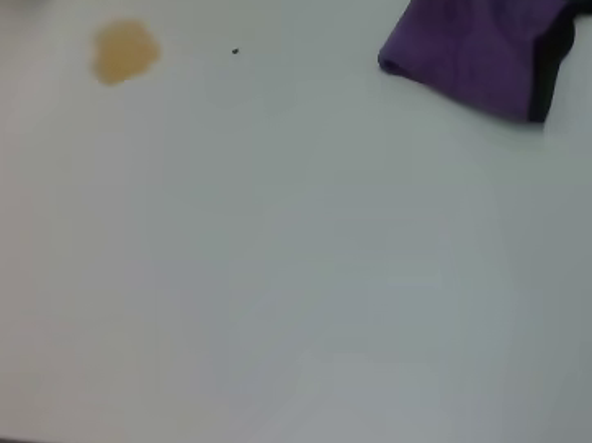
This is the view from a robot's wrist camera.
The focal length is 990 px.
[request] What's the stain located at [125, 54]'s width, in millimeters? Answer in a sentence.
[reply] Measured across, the stain located at [125, 54] comes to 41 mm.
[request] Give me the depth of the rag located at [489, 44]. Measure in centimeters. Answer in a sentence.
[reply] The rag located at [489, 44] is at a depth of 59.2 cm.
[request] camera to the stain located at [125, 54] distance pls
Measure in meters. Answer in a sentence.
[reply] Measured from the camera, the stain located at [125, 54] is 0.595 m away.
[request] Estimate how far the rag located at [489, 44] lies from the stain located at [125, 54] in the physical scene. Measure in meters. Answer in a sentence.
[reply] In the real scene, the stain located at [125, 54] and the rag located at [489, 44] are separated by 0.217 m, point to point.
